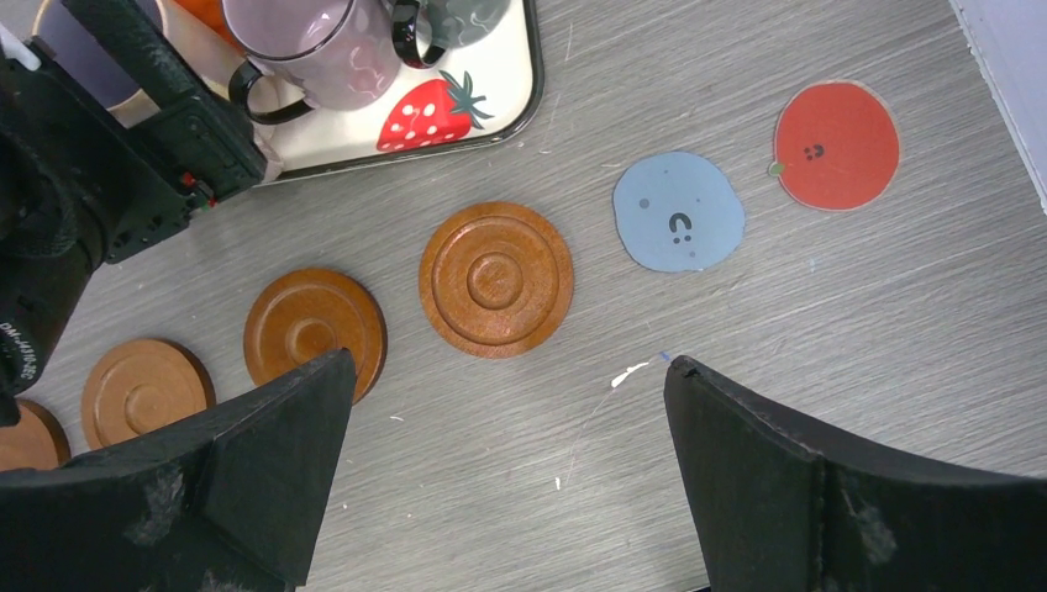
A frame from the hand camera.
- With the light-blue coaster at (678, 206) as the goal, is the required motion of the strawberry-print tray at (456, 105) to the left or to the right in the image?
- right
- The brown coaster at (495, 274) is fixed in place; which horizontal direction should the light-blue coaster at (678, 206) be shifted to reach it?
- left
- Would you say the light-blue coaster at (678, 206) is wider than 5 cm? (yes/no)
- yes
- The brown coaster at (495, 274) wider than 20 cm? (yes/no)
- no
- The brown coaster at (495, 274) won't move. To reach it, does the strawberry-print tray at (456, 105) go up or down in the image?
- down
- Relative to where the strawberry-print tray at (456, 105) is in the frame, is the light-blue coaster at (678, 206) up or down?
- down
